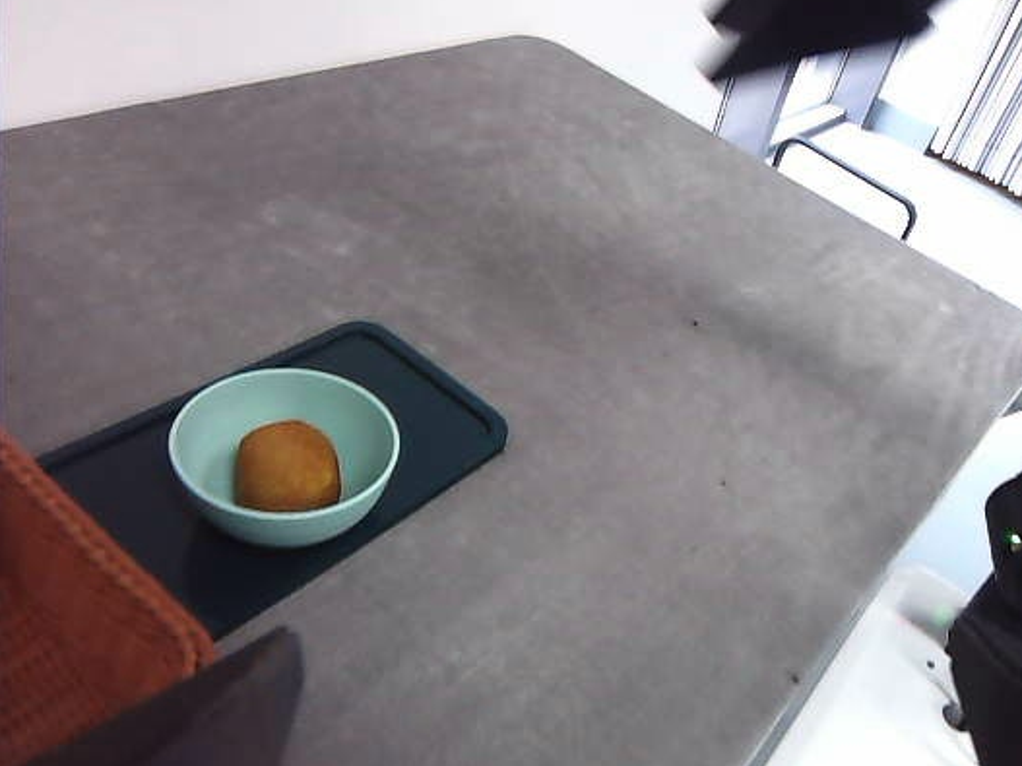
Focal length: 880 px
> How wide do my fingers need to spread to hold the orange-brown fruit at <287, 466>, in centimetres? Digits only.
5.7
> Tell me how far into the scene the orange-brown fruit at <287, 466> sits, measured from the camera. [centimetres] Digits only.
50.0
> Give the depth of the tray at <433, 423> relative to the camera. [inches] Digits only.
24.2
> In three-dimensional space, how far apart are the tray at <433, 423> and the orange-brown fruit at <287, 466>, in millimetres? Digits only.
130
